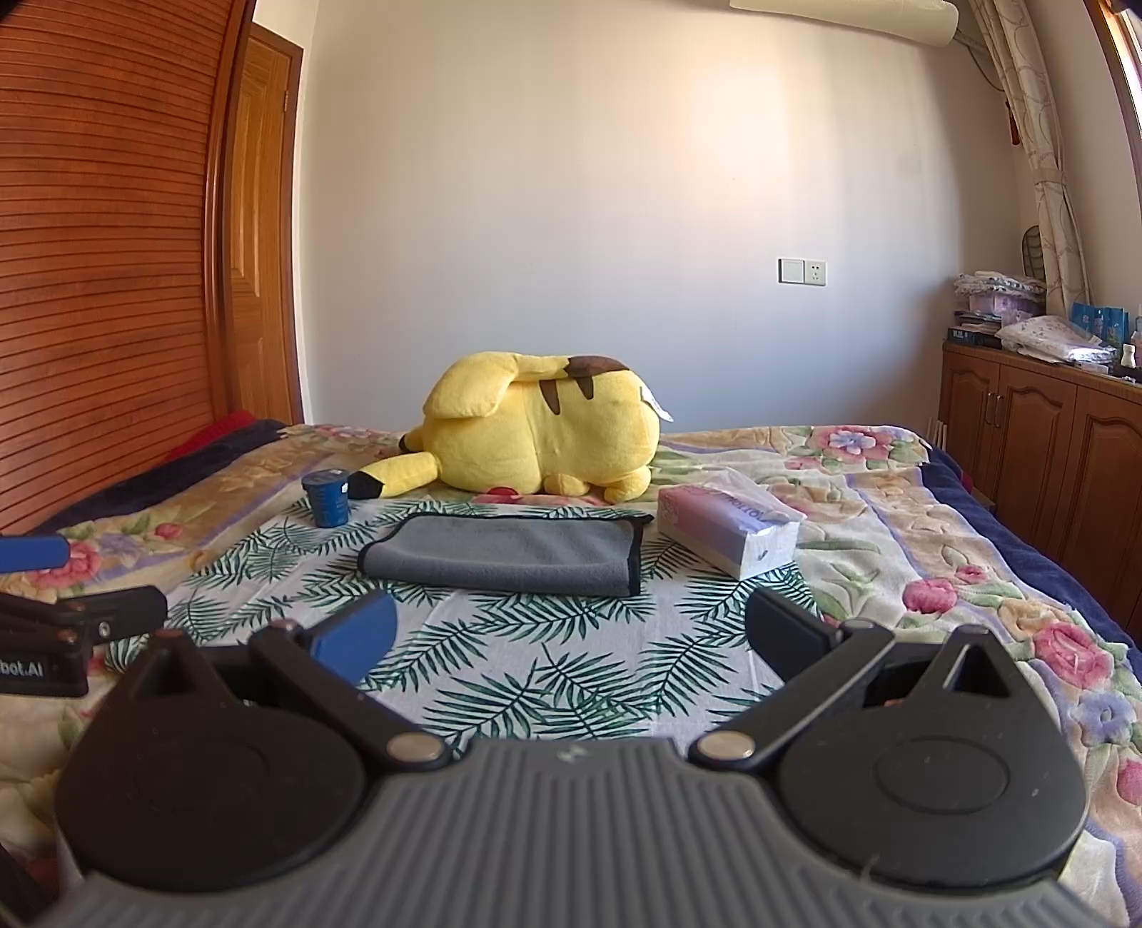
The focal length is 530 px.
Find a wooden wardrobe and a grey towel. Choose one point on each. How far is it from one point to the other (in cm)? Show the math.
Wooden wardrobe: at (140, 310), depth ≈ 68.5 cm
Grey towel: at (434, 549), depth ≈ 56.1 cm
Difference across the image ≈ 73.6 cm
Depth difference = 68.5 - 56.1 = 12.4 cm
Straight-line distance = √(difference across the image² + depth difference²) = √(73.6² + 12.4²) = 74.6 cm
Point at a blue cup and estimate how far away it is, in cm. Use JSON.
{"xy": [327, 487], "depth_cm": 62.1}
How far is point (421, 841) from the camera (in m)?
0.041
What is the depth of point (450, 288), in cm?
175.7
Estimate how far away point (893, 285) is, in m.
1.504
